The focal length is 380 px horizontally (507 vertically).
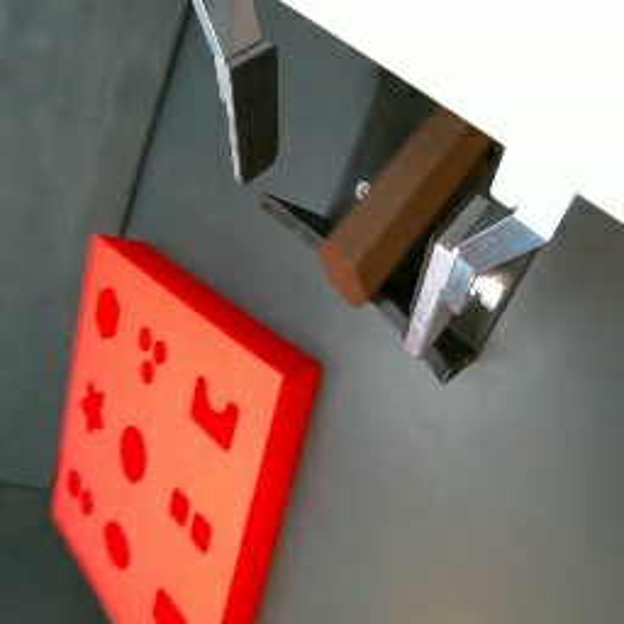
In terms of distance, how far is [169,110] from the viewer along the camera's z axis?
364mm

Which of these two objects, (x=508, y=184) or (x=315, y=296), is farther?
(x=315, y=296)

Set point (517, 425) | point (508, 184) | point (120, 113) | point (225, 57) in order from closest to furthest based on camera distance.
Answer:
1. point (508, 184)
2. point (225, 57)
3. point (517, 425)
4. point (120, 113)

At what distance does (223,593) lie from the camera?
0.263 m

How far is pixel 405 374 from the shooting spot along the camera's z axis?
9.59 inches

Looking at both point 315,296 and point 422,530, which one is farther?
point 315,296

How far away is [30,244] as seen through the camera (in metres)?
0.386

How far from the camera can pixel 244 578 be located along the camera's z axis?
0.898ft

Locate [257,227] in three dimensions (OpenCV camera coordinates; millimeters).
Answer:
(-38, -52, 308)

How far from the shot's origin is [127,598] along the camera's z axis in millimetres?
323

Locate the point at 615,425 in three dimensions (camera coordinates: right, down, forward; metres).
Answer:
(0.154, 0.041, 0.187)

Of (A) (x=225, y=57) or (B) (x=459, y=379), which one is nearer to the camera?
(A) (x=225, y=57)

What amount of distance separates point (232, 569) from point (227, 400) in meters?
0.086

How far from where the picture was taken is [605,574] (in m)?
0.189

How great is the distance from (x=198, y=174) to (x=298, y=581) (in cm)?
26.9

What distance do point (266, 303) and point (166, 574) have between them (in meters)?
0.177

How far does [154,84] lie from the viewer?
1.171ft

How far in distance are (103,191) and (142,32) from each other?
0.120 metres

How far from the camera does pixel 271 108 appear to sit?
0.131m

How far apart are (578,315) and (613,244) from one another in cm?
3.0

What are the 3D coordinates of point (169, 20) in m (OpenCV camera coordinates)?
(-0.122, -0.199, 0.341)

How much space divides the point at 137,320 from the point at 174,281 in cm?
3.8

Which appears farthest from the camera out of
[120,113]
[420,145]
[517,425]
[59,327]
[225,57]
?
[59,327]
